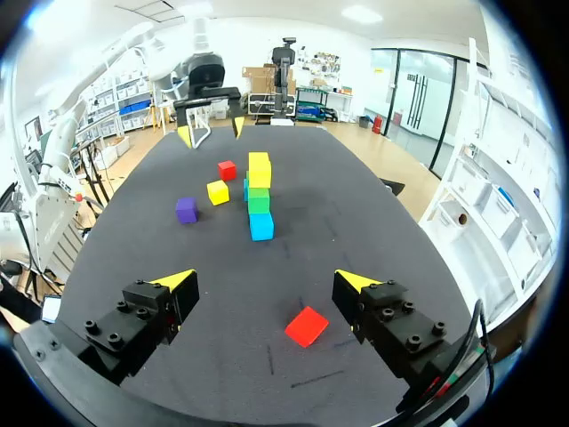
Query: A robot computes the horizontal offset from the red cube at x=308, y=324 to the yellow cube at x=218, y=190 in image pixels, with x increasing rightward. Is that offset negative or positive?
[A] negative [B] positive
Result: [A] negative
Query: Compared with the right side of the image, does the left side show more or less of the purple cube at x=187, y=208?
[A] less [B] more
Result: [B] more
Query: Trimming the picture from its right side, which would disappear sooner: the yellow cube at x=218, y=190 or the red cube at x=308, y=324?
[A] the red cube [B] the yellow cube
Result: [A] the red cube
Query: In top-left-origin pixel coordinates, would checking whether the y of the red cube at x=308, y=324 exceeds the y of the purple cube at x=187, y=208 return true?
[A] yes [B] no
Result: [A] yes
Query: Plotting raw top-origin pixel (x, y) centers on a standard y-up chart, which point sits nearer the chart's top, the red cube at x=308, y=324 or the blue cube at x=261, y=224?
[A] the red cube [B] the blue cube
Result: [A] the red cube
